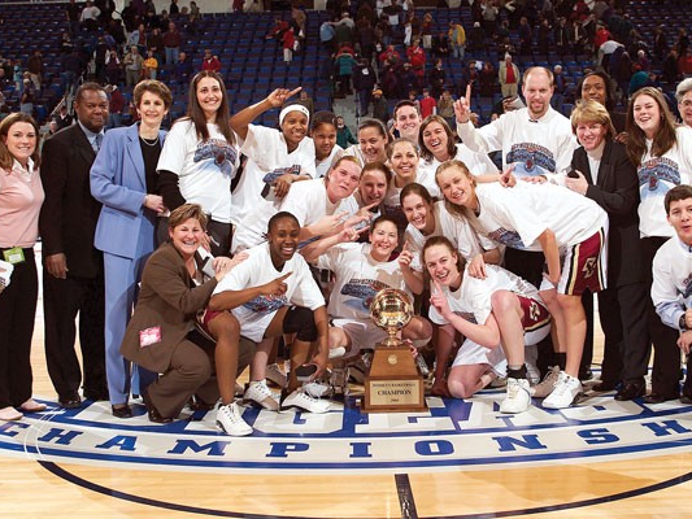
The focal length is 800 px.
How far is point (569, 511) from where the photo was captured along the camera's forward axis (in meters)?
2.96

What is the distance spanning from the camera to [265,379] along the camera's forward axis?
189 inches

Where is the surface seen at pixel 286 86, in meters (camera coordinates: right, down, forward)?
(-1.23, -3.58, 16.55)

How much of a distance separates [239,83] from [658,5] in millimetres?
10864

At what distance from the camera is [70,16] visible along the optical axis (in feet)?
64.6

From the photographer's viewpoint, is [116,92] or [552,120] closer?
[552,120]

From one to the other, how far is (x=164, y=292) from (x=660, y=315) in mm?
2657

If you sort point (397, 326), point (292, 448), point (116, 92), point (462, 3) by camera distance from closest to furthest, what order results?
point (292, 448) < point (397, 326) < point (116, 92) < point (462, 3)

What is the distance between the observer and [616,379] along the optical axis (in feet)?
15.7

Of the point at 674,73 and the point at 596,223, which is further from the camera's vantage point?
the point at 674,73

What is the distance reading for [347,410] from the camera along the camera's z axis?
177 inches

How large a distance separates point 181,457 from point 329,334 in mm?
1374

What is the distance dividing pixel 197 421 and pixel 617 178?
2745 millimetres

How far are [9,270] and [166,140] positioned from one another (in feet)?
3.57

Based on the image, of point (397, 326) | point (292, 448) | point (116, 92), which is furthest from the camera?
point (116, 92)

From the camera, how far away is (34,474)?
11.6ft

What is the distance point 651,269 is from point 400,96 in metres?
10.9

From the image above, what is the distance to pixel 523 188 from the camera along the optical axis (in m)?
4.54

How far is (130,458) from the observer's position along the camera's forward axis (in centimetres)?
369

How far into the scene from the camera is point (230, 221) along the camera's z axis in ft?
16.1

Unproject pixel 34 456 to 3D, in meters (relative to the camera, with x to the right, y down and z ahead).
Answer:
(-1.46, 0.92, 3.76)

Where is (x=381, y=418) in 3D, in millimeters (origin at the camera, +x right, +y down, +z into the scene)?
(188, 853, 4287)
